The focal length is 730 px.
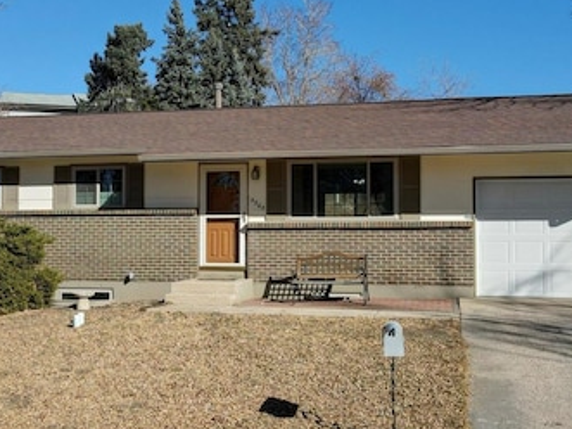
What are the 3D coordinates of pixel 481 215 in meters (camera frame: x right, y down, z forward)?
(3.60, 0.02, 13.80)

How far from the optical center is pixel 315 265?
1397 centimetres

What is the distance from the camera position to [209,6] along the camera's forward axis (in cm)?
4553

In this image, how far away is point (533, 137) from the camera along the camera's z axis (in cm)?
1330

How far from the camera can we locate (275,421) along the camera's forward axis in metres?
6.16

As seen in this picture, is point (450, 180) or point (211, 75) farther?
point (211, 75)

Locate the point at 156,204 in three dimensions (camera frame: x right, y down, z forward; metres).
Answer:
(-2.74, -0.20, 15.27)

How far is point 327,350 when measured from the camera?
27.9 feet

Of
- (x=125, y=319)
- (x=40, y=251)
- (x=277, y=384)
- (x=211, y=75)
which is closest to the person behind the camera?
(x=277, y=384)

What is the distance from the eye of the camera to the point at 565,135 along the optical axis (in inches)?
521

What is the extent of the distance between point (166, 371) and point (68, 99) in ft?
221

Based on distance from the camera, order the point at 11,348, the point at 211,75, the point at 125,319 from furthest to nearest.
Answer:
the point at 211,75
the point at 125,319
the point at 11,348

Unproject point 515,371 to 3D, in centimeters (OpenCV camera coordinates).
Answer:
(241, 165, 785)

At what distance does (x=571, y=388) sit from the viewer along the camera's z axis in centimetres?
718

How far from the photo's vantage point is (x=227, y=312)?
447 inches

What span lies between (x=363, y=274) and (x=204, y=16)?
3417 centimetres

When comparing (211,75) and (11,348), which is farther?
(211,75)

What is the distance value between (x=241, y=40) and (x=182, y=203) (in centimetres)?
2941

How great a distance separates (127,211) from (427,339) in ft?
25.2

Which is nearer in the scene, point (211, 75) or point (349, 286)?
point (349, 286)

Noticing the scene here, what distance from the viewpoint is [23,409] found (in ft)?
21.8

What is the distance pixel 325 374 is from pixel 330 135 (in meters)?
8.14

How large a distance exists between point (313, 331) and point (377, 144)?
17.6 feet
